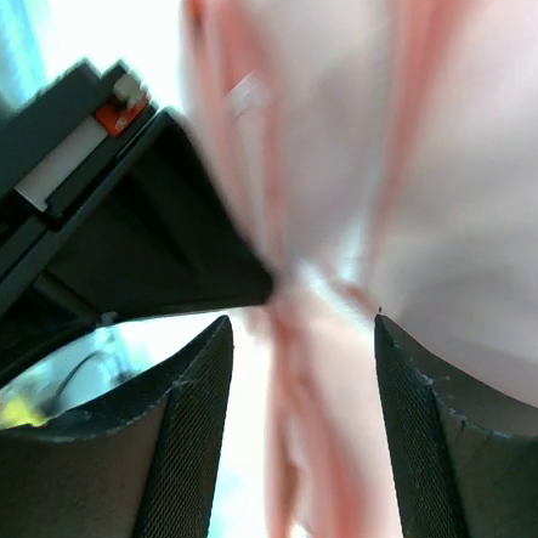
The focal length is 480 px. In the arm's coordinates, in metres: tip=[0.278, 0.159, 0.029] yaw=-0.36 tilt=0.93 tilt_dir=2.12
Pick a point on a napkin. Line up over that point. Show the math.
Napkin: pixel (528, 154)
Where the gripper would land: (351, 307)
Offset right in the image ≈ 0.052 m
Offset up in the image ≈ 0.057 m
Image right, in the arm's axes = (cos(yaw), sin(yaw)) = (cos(-0.36), sin(-0.36)) = (0.936, -0.352)
Image up, in the arm's axes = (-sin(yaw), cos(yaw)) = (0.352, 0.936)
Move = offset right × image right + offset up × image up = 0.052 × (0.936, -0.352) + 0.057 × (0.352, 0.936) = (0.069, 0.035) m
Target = tip + move = (0.278, 0.159) + (0.069, 0.035) = (0.347, 0.194) m
Distance to move = √(0.069² + 0.035²) = 0.077 m
Already lined up (within 0.02 m)? 0.077 ≥ 0.02, so no
